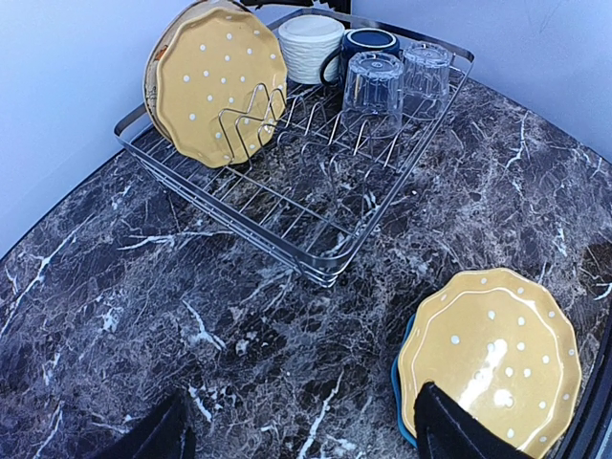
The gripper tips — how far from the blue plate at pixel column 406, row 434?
187 millimetres
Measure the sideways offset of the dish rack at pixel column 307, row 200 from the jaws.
7 millimetres right
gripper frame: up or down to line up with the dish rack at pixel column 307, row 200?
down
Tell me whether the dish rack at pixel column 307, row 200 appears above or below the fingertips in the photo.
above
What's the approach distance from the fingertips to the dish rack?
309 millimetres
